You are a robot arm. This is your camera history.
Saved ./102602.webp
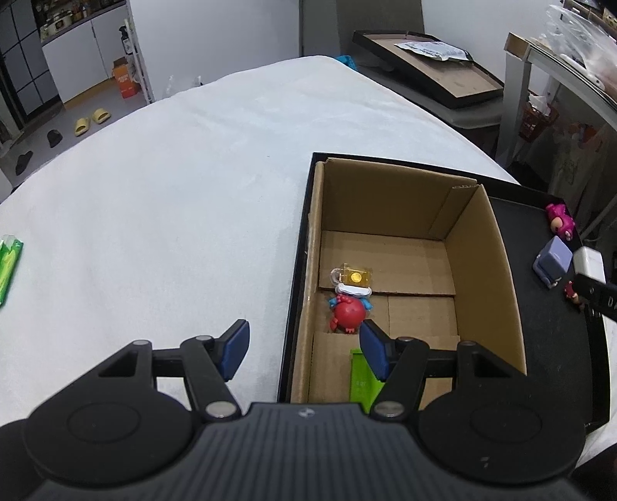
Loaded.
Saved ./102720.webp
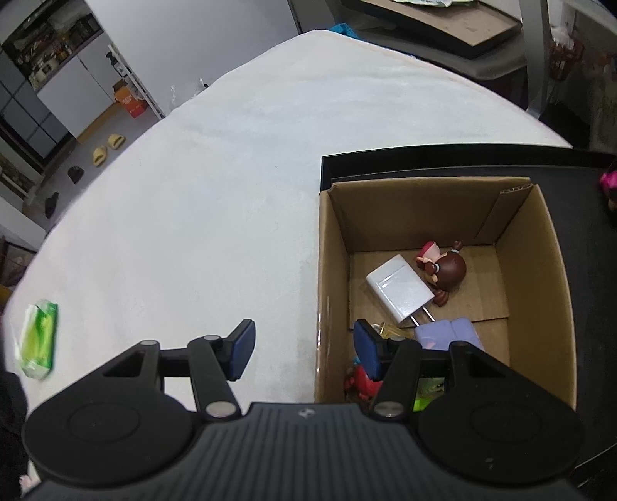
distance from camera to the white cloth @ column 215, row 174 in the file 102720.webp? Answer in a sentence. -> I'd estimate 14.2 inches.
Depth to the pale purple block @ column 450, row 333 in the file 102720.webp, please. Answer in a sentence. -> The camera is 6.5 inches from the pale purple block @ column 450, row 333 in the file 102720.webp.
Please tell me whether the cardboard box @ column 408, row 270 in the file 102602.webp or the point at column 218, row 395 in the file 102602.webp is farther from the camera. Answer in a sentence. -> The cardboard box @ column 408, row 270 in the file 102602.webp is the more distant one.
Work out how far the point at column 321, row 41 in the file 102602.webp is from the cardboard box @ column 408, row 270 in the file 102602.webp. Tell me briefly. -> Around 58.3 inches, point to point.
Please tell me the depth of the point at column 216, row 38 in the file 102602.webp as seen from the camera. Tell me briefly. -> Around 42.9 inches.
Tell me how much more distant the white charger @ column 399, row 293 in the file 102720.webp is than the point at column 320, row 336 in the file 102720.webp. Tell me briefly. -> 2.5 inches farther.
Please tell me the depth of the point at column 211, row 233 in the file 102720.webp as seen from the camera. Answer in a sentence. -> I'd estimate 12.4 inches.
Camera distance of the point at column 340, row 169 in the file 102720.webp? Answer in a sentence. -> That's 11.2 inches.
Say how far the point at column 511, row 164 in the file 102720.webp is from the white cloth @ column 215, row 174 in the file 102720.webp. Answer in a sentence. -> The distance is about 14.5 inches.
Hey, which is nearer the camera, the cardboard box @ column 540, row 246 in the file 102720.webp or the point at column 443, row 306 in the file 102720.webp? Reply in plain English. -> The cardboard box @ column 540, row 246 in the file 102720.webp, I think.
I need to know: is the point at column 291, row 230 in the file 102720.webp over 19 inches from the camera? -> nope
